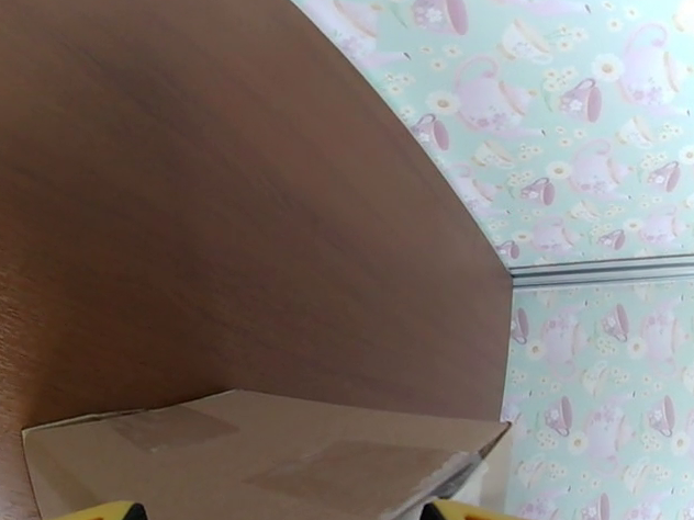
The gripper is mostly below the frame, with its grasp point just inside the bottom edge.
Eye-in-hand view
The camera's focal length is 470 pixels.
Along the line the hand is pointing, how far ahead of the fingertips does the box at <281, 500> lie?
19mm

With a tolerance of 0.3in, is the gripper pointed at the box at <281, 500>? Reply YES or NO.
NO

